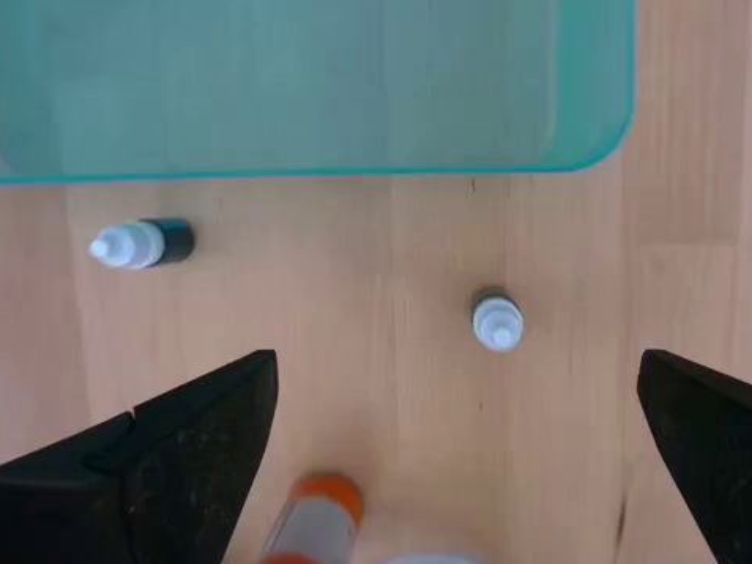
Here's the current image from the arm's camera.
<question>Does nudging the white cap @ (498,322) on its right side, as the camera sees it, move it farther or closer, relative to the orange bottle @ (312,534)?</question>
<answer>Closer</answer>
<question>After the white cap @ (498,322) and the orange bottle @ (312,534) trade places, the orange bottle @ (312,534) ends up on which side of where it started in the image, left or right?</question>
<answer>Right</answer>
<question>Ranking the objects by how close they appear to the image's bottom edge, closest first, does the white cap @ (498,322) rank above the orange bottle @ (312,534)?</question>
<answer>No</answer>
<question>If the teal tray @ (74,89) swapped spots with whatever lies at the centre of the frame, would the teal tray @ (74,89) head left or right?</question>
<answer>Right</answer>
